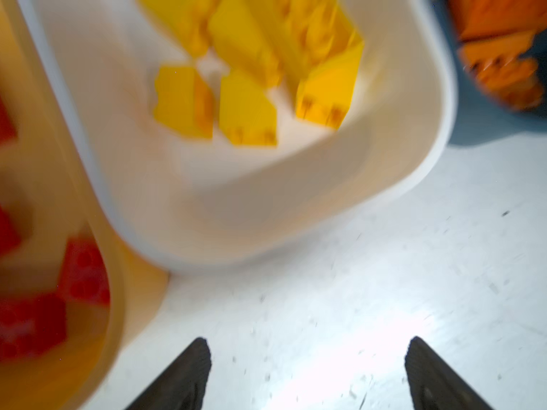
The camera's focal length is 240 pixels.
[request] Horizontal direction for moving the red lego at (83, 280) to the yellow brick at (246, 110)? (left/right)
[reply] Right
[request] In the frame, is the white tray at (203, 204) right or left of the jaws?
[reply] Left
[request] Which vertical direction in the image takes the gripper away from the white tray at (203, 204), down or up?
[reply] Down
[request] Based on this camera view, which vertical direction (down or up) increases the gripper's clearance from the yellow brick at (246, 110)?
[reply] Down
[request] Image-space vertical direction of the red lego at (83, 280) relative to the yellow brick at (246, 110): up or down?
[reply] Down
